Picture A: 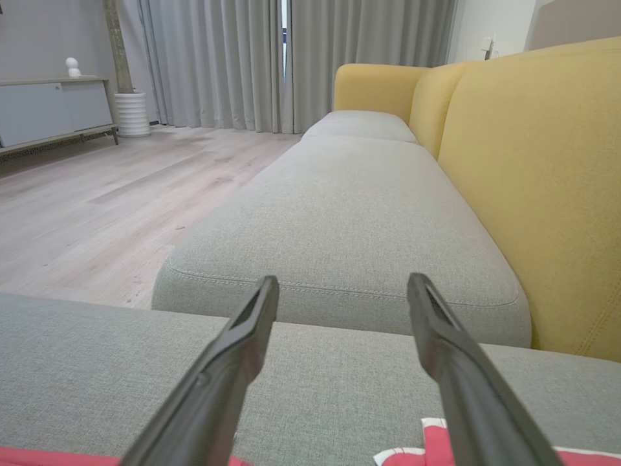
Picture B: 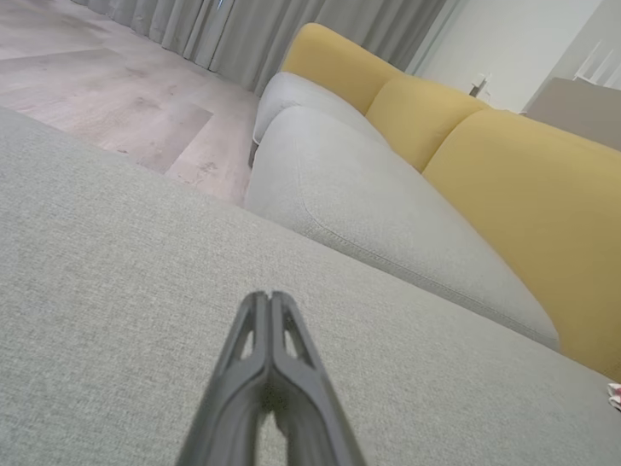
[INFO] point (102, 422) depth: 15 centimetres
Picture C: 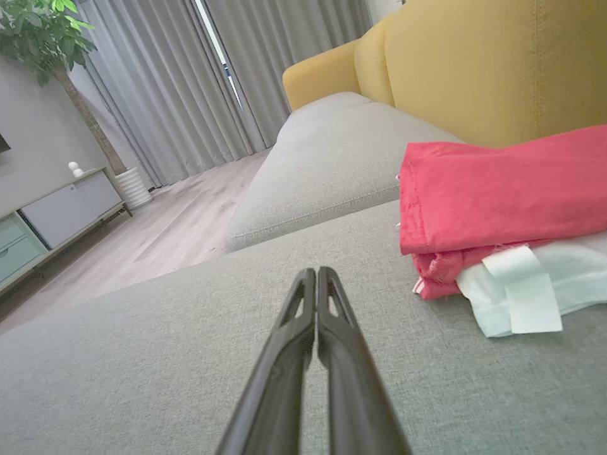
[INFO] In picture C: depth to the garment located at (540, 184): 20 centimetres
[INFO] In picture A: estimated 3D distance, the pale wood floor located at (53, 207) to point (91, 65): 188 centimetres
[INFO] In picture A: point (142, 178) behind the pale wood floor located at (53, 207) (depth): 42 centimetres
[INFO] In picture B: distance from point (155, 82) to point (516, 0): 195 centimetres
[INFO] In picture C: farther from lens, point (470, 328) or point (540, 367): Point (470, 328)
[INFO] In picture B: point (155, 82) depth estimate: 227 centimetres
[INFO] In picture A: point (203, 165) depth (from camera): 226 centimetres
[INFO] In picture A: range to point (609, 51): 42 centimetres
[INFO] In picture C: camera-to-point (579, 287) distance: 18 centimetres
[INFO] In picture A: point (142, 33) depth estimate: 338 centimetres
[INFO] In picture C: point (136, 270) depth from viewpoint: 166 centimetres
